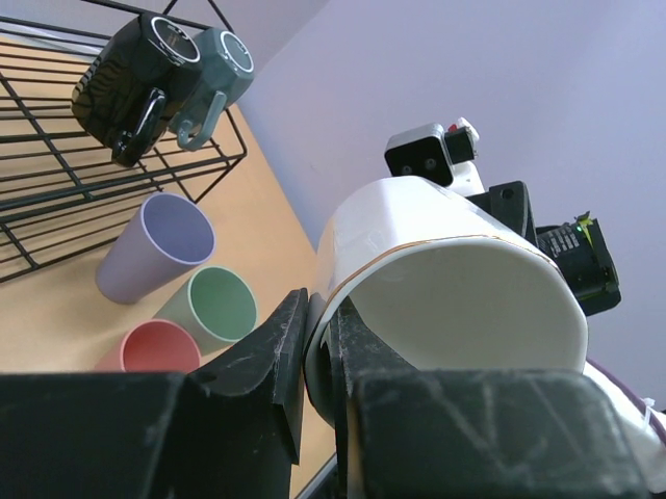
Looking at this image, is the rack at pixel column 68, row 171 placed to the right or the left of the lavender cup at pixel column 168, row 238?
left
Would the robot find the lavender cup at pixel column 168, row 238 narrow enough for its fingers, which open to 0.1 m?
Yes.
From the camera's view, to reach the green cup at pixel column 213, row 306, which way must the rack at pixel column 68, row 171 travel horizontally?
right
